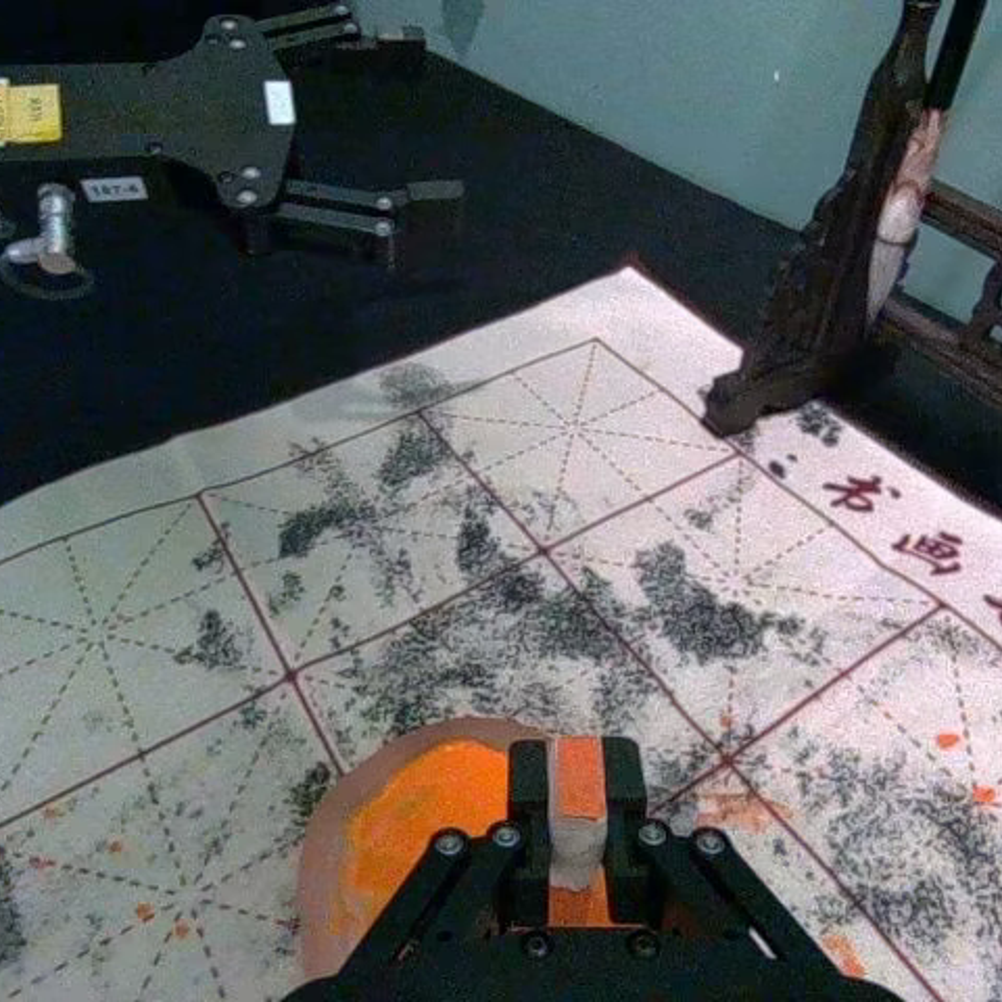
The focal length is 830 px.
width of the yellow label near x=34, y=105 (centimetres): 1.5
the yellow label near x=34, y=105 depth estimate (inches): 9.9
